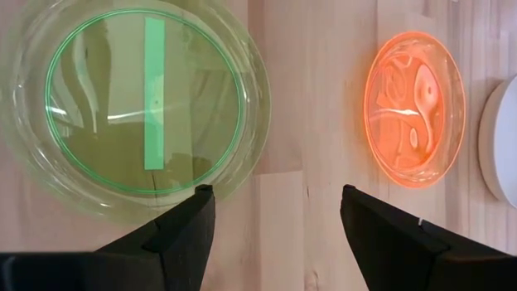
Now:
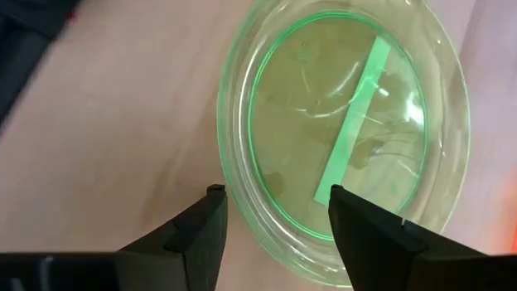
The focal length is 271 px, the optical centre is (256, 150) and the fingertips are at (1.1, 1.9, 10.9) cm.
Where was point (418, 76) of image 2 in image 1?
[211, 25]
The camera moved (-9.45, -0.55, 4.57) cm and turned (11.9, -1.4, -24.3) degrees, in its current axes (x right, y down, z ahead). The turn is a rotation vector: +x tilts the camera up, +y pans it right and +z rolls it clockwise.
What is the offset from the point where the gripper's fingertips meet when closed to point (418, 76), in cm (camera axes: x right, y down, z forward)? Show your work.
Same point in image 1: (211, 25)
Lens distortion: small
Without the rotation = (211, 25) rotated by (-11.9, 1.4, 24.3) degrees = (261, 81)
Parallax in x = 261 - 418 = -157 px
Pixels from centre = 261 - 256 = 5 px
Depth = (focal length × move right - pixels from centre × move ahead) / parallax = (271 × (-9.45) - 5 × 4.57) / (-157) = (-2560.95 - 22.85) / (-157) = -2583.8 / (-157) = 16.5 cm
Right of the camera ≈ 10.1 cm
Down from the camera ≈ -4.5 cm
Offset = (right, down, depth) - fingertips = (10.1, -4.5, 16.5) - (1.1, 1.9, 10.9) = (9.0, -6.4, 5.6) cm
If I closed now, would that point be between the fingertips? no
